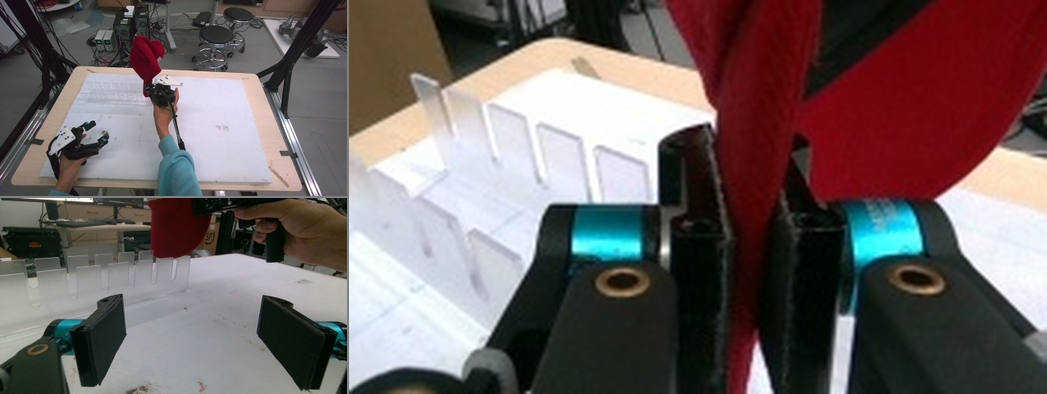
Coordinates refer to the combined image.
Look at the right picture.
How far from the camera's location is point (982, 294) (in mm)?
71

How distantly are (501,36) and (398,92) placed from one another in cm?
43.0

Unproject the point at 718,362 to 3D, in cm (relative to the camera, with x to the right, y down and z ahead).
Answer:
(0.3, 2.2, 8.8)

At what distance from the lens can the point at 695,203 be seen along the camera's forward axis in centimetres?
9.0

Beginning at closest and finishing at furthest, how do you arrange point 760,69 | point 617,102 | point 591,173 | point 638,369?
point 638,369 < point 760,69 < point 591,173 < point 617,102

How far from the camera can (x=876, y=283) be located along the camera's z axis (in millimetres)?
73

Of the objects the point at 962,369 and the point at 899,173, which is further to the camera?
the point at 899,173

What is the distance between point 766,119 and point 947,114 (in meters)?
0.09

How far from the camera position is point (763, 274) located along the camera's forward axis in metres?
0.09

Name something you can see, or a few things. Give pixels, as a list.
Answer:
- cap (924, 24)

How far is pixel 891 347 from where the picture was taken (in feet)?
0.22

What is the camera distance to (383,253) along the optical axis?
0.33 metres

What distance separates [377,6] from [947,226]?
183.7 centimetres

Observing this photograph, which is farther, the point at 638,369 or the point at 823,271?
the point at 823,271

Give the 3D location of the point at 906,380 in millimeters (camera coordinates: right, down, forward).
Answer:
(20, 17, 64)

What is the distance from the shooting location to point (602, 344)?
0.06 m

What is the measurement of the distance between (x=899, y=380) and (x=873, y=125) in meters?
0.11

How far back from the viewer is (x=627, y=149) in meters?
0.40
